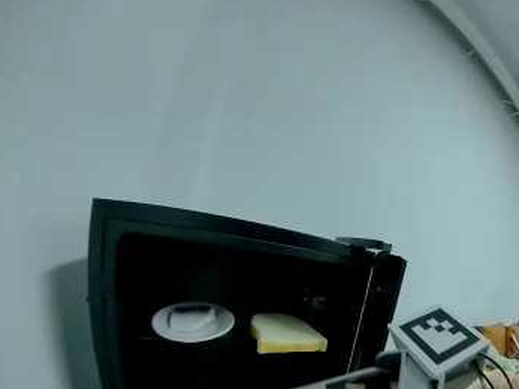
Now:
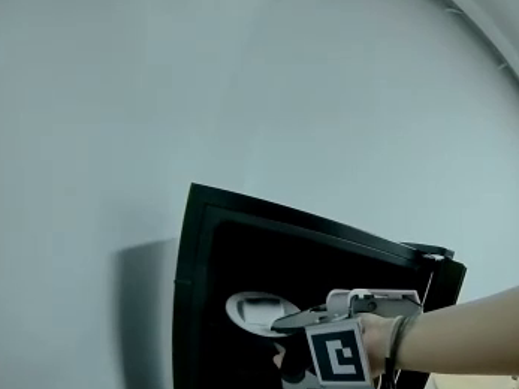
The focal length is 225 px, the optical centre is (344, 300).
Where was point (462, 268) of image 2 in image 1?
[402, 261]
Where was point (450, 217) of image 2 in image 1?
[417, 210]
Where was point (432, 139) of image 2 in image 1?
[395, 131]
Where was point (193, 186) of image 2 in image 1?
[95, 200]
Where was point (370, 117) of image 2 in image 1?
[326, 110]
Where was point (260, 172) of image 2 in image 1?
[211, 174]
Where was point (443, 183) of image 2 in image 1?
[408, 175]
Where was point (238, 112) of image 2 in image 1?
[186, 114]
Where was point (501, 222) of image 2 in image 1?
[472, 212]
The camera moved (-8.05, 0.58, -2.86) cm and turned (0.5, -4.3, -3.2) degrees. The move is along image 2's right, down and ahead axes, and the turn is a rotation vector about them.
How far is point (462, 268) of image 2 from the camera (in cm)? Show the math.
Match in image 1: (402, 261)
Lens distortion: too large to triangulate
Depth by eye ~ 34.3 cm
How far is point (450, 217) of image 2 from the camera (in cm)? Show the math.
Match in image 1: (417, 210)
Lens distortion: too large to triangulate
Depth by eye ~ 115.9 cm
